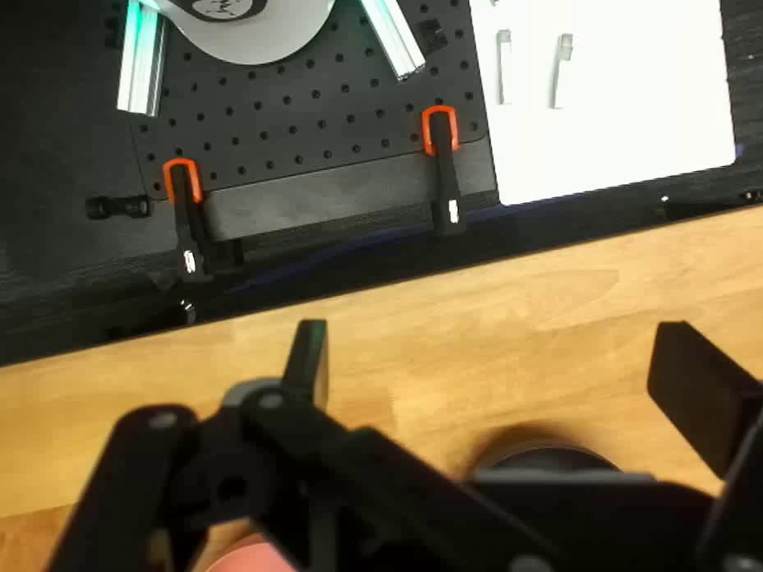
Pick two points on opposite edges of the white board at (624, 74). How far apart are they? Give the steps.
True span ≈ 20.5 cm
Edges: (484, 93), (725, 62)
Span in pixels = √((725 - 484)² + (93 - 62)²) = 243 px
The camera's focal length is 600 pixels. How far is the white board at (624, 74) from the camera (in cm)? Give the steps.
Distance from the camera = focal length · true span / span in pixels = 600 · 20.5 / 243 = 50.6 cm
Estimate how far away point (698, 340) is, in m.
0.142
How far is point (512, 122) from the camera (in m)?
0.532
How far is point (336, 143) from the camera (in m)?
0.536
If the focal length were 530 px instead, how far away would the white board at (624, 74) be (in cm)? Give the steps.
Distance from the camera = focal length · true span / span in pixels = 530 · 20.5 / 243 = 44.7 cm
